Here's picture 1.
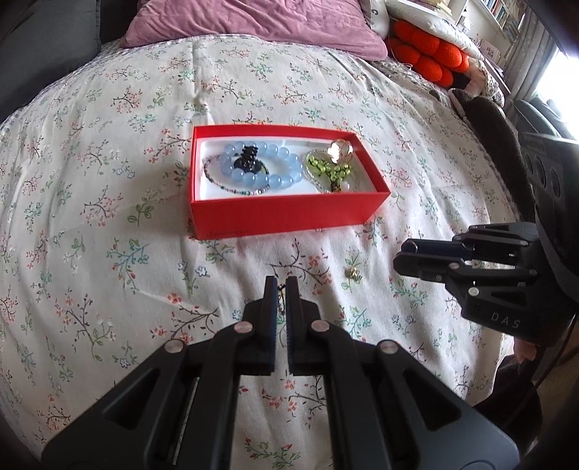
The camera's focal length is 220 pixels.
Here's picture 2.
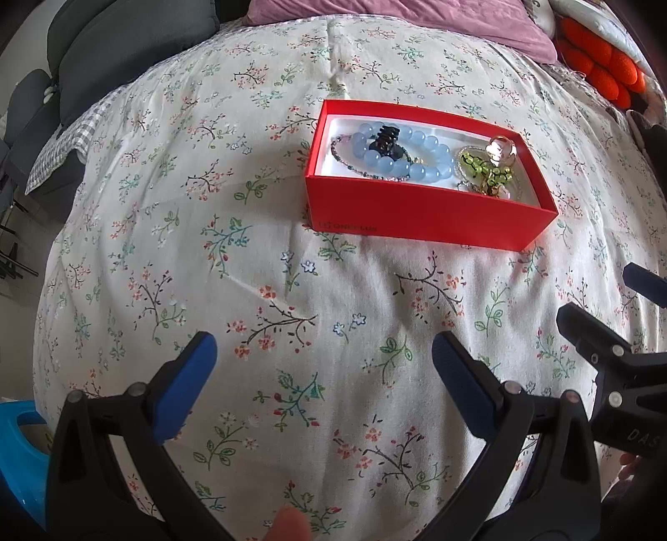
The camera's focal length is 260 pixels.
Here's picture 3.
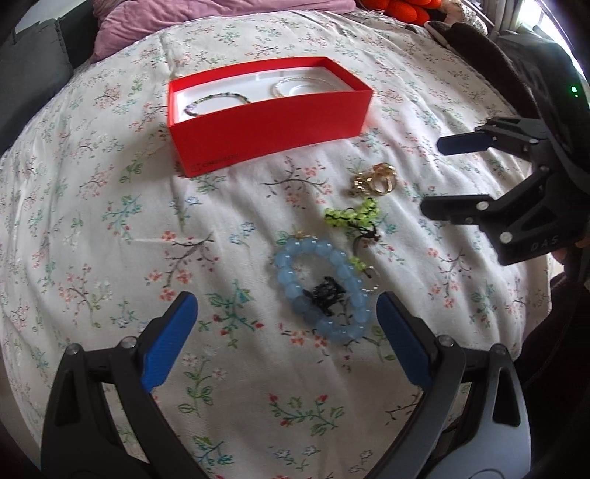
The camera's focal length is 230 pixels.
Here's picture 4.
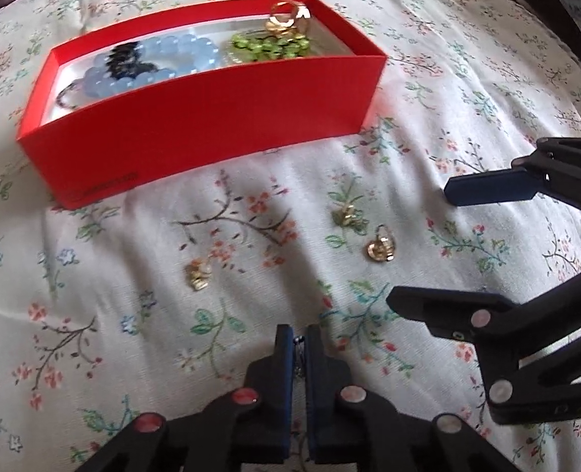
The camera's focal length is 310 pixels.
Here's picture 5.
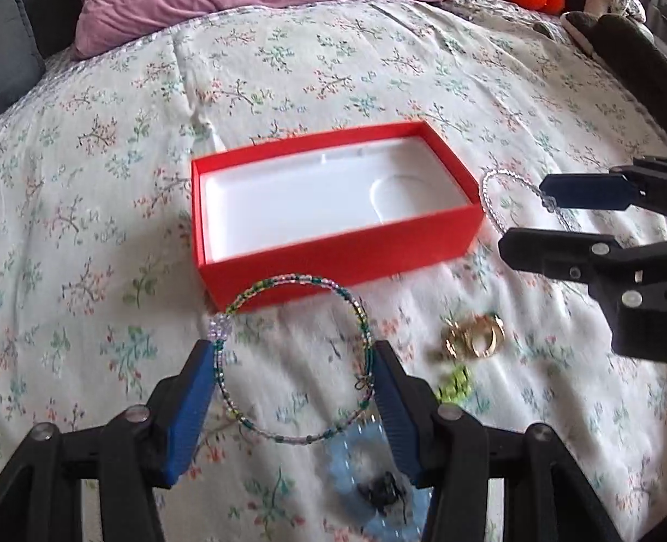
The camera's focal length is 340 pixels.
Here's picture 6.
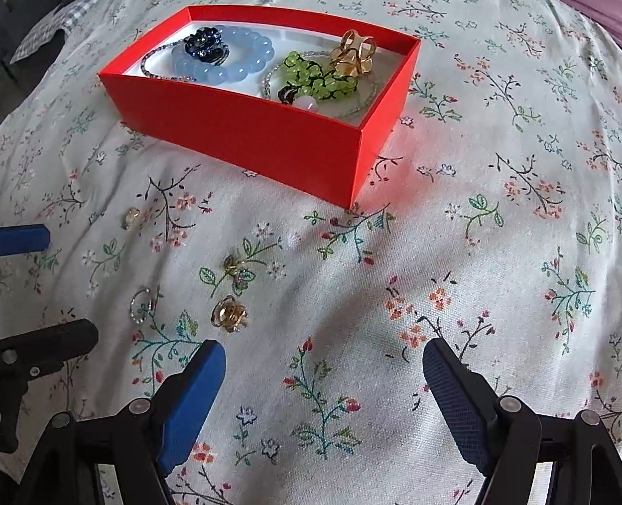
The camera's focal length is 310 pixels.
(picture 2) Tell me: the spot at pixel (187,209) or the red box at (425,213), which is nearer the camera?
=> The red box at (425,213)
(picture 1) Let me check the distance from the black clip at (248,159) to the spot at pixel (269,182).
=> ~2.7 cm
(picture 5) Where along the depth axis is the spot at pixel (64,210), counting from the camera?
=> ~23.9 cm
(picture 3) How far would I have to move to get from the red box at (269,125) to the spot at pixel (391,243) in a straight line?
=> ~13.4 cm
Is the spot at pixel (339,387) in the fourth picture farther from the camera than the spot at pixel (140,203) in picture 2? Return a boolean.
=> False
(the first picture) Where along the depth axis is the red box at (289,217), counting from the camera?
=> ~18.9 cm
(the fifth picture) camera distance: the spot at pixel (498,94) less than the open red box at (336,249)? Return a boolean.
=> False
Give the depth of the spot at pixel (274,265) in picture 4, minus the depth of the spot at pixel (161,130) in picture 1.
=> -9.7 cm
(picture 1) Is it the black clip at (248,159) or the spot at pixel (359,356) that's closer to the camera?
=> The spot at pixel (359,356)
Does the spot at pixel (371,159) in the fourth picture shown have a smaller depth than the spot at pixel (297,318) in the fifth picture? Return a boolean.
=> True
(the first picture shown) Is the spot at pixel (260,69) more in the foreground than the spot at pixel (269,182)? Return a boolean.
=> False
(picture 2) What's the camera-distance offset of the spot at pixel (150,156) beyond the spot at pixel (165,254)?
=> ~8.7 cm
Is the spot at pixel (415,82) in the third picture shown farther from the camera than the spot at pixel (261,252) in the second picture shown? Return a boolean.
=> True
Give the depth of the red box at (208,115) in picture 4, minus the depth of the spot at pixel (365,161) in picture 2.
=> -3.3 cm
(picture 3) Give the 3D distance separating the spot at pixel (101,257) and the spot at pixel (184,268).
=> ~8.4 cm
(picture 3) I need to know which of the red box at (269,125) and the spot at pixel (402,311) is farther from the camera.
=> The red box at (269,125)
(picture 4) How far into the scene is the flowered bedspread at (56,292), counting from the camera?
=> ~11.5 cm
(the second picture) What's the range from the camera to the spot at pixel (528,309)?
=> ~14.8 cm
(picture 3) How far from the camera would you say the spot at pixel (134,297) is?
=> ~13.2 cm
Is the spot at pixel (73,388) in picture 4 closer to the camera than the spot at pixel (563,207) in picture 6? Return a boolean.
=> True
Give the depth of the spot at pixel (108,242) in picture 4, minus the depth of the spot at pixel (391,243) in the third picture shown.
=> -3.3 cm
